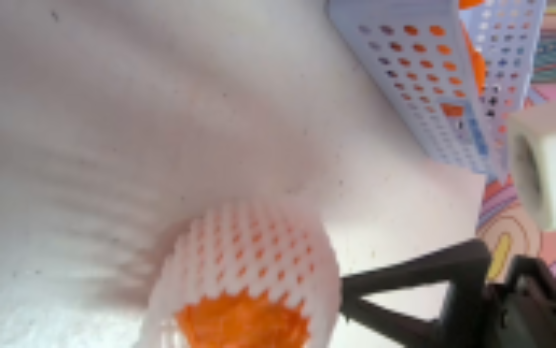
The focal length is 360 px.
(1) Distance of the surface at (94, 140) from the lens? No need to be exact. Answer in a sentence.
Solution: The distance between the lens and the surface at (94, 140) is 0.14 m.
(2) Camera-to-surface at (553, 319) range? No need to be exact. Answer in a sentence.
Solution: The surface at (553, 319) sits 0.12 m from the camera.
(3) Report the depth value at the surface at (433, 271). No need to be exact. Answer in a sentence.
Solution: The estimated depth of the surface at (433, 271) from the camera is 0.16 m.
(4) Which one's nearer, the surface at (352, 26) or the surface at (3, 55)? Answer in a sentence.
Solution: Of the surface at (352, 26) and the surface at (3, 55), the lower depth value goes to the surface at (3, 55).
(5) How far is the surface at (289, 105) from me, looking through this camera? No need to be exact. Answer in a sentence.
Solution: The camera sees the surface at (289, 105) at a depth of 0.20 m.
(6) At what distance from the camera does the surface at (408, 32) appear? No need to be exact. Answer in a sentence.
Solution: From where the picture was taken, the surface at (408, 32) is about 0.19 m away.
